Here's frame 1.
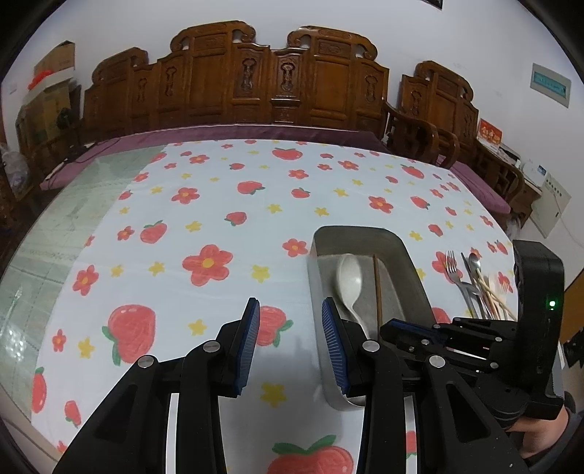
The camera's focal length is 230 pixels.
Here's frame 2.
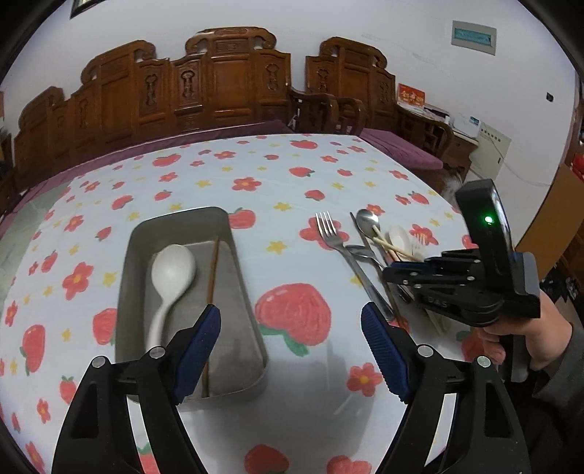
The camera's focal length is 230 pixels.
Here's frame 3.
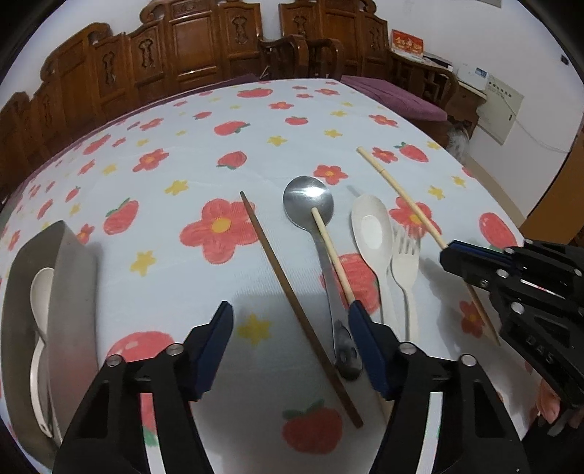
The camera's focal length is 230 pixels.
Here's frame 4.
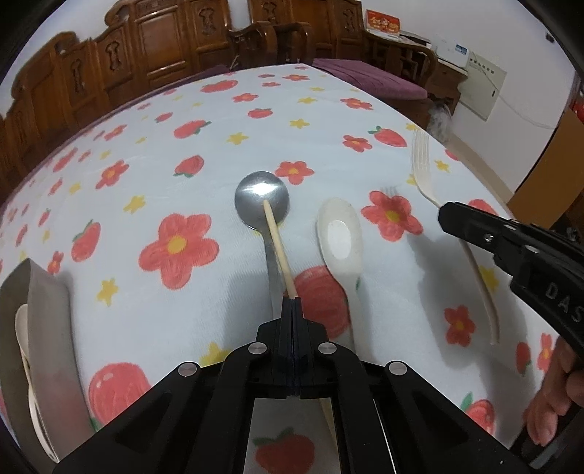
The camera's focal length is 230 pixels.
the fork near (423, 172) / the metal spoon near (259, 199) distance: 118 millimetres
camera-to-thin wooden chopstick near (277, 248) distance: 145 millimetres
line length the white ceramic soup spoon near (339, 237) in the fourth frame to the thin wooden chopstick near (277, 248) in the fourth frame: 46 millimetres
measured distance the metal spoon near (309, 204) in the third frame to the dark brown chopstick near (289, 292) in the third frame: 73 millimetres
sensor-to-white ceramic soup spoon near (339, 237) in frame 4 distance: 159 millimetres
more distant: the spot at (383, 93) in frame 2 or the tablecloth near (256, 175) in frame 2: the spot at (383, 93) in frame 2
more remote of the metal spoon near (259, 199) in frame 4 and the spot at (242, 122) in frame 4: the spot at (242, 122) in frame 4
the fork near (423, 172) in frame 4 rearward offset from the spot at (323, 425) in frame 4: 23 millimetres
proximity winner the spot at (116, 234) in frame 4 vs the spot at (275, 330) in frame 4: the spot at (275, 330) in frame 4
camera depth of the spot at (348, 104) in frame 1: 1068 millimetres
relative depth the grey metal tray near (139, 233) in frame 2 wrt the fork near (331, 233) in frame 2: -93 millimetres
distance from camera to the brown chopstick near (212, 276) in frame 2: 244 millimetres
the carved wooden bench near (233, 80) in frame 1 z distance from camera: 970 millimetres
